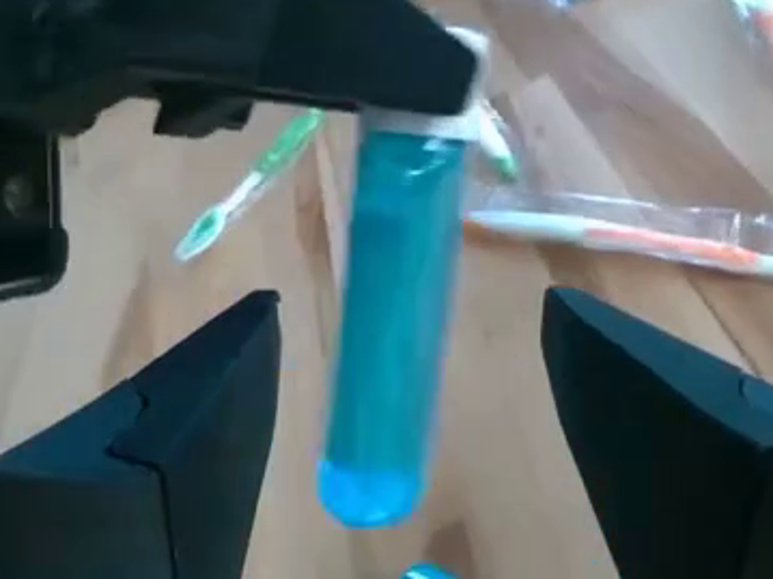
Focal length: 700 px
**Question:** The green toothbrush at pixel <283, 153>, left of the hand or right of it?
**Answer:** left

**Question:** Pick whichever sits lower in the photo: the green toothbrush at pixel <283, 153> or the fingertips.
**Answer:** the fingertips

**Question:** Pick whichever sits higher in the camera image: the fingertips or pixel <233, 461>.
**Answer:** the fingertips

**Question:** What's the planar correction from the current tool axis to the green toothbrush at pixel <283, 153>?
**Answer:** 2.1 in to the left; 2.5 in down

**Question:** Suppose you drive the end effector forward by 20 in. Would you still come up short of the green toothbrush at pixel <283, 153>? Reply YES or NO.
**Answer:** NO

